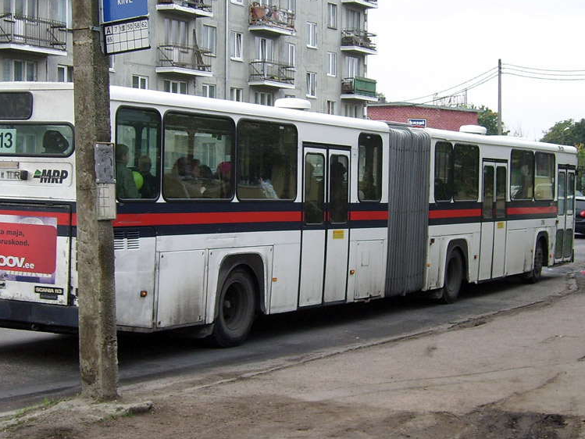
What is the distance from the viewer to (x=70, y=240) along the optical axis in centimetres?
954

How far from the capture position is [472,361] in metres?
10.6

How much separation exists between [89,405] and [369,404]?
2.39 metres

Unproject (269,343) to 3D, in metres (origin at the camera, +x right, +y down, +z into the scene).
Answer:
(-0.29, 1.60, 12.23)

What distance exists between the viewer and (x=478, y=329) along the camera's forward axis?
13083 millimetres

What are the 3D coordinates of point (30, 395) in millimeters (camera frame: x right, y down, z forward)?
(-2436, 1639, 8751)

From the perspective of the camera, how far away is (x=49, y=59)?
39193mm

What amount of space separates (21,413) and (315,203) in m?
6.23

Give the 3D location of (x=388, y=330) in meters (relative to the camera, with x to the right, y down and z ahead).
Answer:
(1.38, 1.60, 13.65)

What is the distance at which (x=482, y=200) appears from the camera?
17653 millimetres

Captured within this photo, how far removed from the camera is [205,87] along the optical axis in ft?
156

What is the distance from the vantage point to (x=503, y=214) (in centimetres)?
1859

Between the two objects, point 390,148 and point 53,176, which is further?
point 390,148

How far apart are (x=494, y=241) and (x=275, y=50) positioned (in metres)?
35.5

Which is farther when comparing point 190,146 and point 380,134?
point 380,134

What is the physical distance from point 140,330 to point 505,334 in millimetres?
5102

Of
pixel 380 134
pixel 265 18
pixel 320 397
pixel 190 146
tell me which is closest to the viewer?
pixel 320 397

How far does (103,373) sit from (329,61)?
5152cm

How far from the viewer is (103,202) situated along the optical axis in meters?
7.60

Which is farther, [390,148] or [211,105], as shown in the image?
[390,148]

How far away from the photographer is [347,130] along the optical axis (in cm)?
1375

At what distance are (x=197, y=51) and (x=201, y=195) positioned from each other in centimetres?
3572

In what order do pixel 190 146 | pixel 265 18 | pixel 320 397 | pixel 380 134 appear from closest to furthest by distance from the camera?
pixel 320 397 → pixel 190 146 → pixel 380 134 → pixel 265 18
